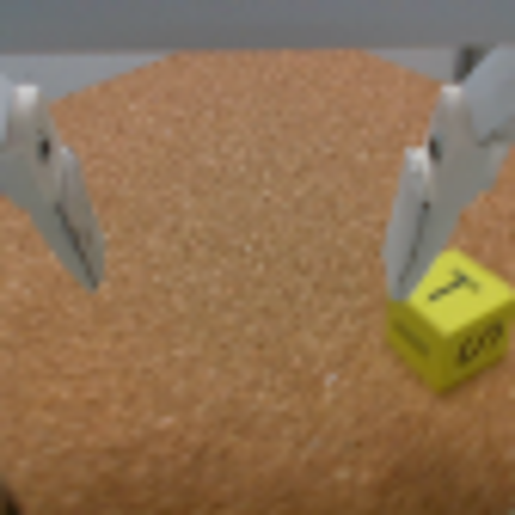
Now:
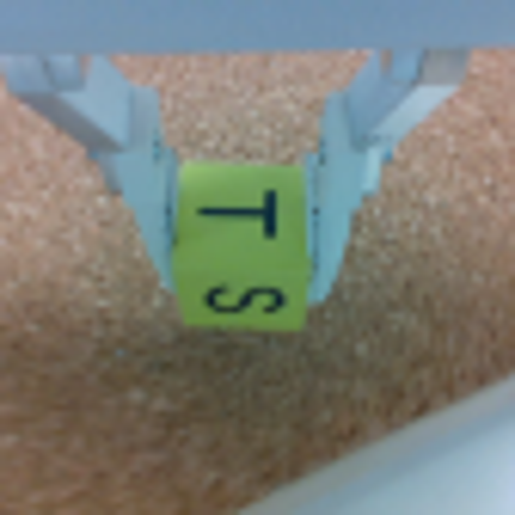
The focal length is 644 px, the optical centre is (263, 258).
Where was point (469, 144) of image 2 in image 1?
out of view
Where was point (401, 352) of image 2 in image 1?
out of view
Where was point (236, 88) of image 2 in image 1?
[320, 224]
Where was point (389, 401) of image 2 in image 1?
out of view
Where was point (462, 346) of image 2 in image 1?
out of view
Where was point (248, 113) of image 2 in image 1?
[338, 238]
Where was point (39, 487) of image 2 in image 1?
out of view
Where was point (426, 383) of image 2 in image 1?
out of view
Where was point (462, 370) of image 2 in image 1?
out of view
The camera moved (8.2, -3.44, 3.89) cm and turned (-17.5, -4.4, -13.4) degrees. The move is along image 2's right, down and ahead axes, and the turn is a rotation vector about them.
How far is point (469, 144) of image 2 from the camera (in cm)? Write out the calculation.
Same point in image 1: out of view, so can't triangulate
Depth by eye ~ 26.3 cm
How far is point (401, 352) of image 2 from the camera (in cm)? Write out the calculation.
Same point in image 1: out of view, so can't triangulate
Depth by eye ~ 21.6 cm
